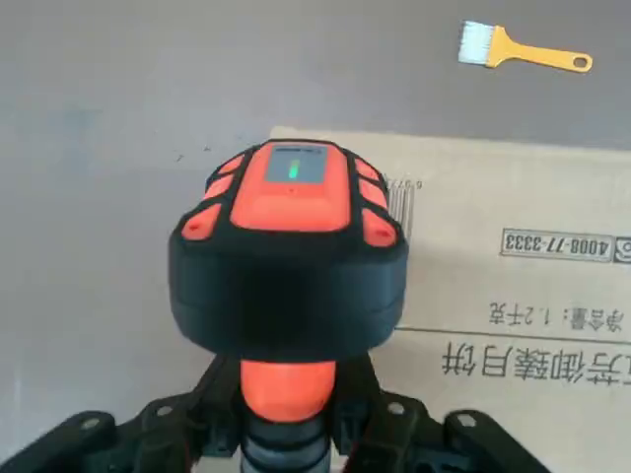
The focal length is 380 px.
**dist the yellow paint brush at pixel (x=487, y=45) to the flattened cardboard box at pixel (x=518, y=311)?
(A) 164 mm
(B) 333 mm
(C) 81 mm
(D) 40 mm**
B

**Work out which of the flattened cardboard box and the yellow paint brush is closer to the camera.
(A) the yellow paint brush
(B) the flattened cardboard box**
B

